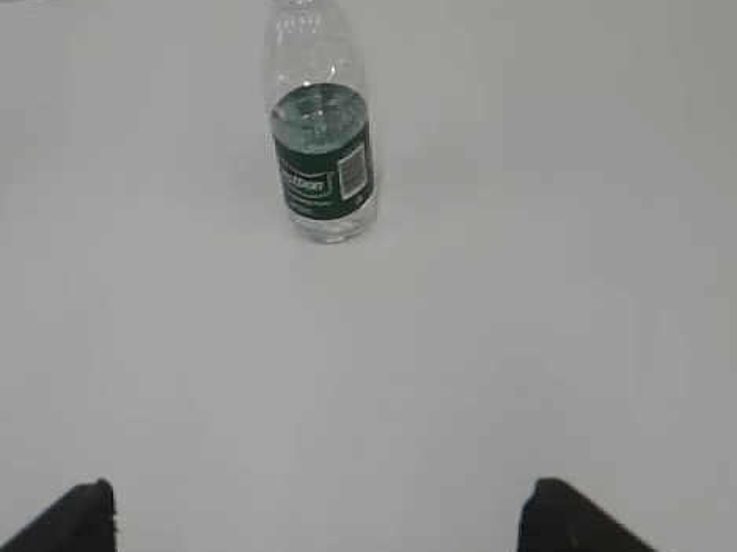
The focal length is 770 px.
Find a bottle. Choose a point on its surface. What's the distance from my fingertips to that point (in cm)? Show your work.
Where the fingertips would meet: at (310, 506), depth ≈ 12.1 cm
Bottle: at (316, 82), depth ≈ 42.2 cm
Ahead = object depth - fingertip depth = 42.2 - 12.1 = 30.1 cm
Right of the fingertips ≈ 0.1 cm
Down from the fingertips ≈ -16.8 cm
Straight-line distance = sqrt(ahead^2 + right^2 + down^2) = sqrt(30.1^2 + 0.1^2 + (-16.8)^2) = 34.5 cm
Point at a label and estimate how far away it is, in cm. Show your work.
Location: (326, 184)
Opposite edges: (283, 184), (371, 166)
Size in pixels = sqrt((371 - 283)^2 + (184 - 166)^2) = 90 px
True size ≈ 5.5 cm
Distance = focal length * true size / size in pixels = 770 * 5.5 / 90 = 47.1 cm
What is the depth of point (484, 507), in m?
0.39
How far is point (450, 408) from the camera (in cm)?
42.3
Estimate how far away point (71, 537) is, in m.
0.10
